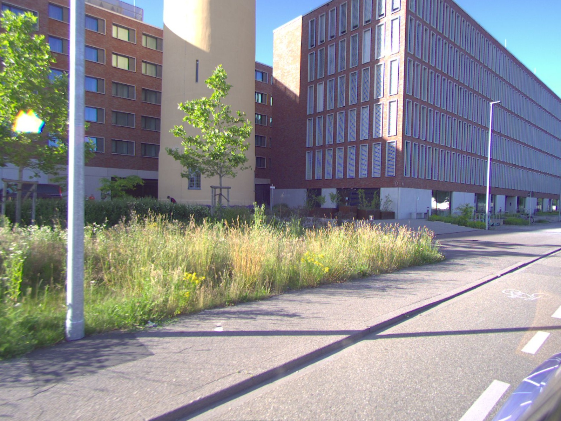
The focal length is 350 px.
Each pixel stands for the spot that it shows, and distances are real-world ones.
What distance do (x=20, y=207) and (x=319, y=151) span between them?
29.8 meters

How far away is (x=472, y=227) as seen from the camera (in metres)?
24.6

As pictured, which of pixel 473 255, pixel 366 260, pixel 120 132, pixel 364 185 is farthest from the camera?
pixel 120 132

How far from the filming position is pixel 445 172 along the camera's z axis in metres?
35.4

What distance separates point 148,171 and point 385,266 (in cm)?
3587

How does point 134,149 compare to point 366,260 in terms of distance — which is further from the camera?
point 134,149

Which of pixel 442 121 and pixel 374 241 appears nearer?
pixel 374 241

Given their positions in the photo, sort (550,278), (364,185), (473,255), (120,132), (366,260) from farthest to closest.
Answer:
(120,132), (364,185), (473,255), (550,278), (366,260)

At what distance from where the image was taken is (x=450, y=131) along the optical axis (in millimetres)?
36267

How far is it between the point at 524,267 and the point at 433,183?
25.1 m

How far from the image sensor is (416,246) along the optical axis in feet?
32.3

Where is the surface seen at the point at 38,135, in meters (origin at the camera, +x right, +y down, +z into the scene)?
(-6.64, -1.97, 9.08)

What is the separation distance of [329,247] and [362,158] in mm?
26936

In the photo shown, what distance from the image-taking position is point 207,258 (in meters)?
6.11

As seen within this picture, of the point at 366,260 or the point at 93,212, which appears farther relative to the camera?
the point at 93,212

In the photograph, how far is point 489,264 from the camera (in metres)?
9.94

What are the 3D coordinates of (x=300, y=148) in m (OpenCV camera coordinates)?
(2.16, -6.55, 38.44)

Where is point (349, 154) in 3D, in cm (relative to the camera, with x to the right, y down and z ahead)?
(650, -518, 3373)

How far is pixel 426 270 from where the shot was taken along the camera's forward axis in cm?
866

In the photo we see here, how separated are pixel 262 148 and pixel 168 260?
149 feet

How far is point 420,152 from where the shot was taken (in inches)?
1256

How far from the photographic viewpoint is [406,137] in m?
30.2

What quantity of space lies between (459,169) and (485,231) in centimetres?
1749
